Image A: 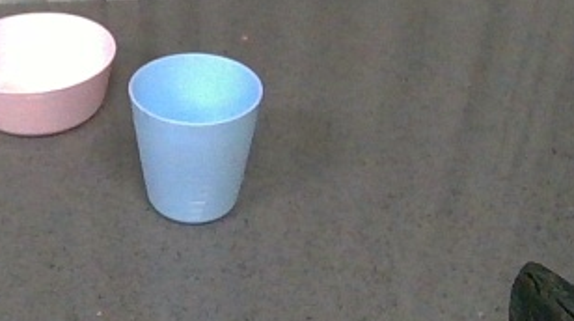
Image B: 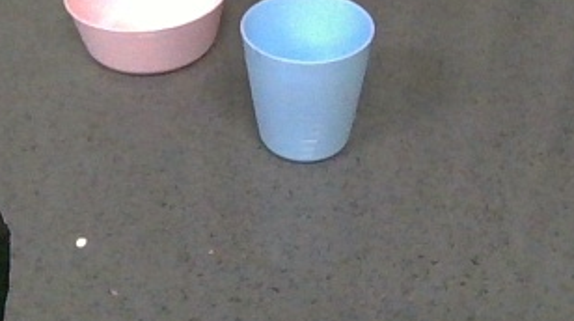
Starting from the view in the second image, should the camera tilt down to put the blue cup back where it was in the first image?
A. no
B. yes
A. no
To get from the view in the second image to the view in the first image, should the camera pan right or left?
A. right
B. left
A. right
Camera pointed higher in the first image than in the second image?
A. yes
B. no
A. yes
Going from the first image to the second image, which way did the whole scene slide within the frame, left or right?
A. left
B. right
B. right
